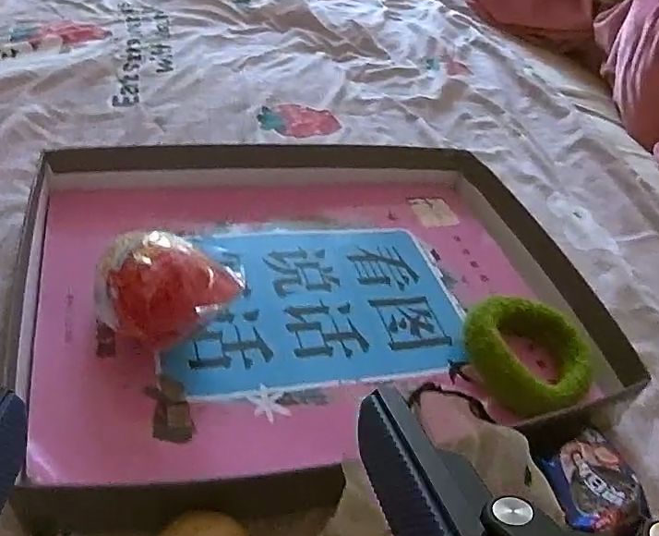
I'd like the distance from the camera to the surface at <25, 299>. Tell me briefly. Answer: The depth of the surface at <25, 299> is 23.3 cm.
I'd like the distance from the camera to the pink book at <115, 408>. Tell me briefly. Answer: The depth of the pink book at <115, 408> is 22.2 cm.
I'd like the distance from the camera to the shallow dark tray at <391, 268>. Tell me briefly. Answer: The depth of the shallow dark tray at <391, 268> is 33.5 cm.
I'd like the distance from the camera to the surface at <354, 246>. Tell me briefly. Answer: The depth of the surface at <354, 246> is 34.4 cm.
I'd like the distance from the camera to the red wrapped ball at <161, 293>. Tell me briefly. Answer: The depth of the red wrapped ball at <161, 293> is 21.9 cm.
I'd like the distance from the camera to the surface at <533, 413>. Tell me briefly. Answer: The depth of the surface at <533, 413> is 25.7 cm.
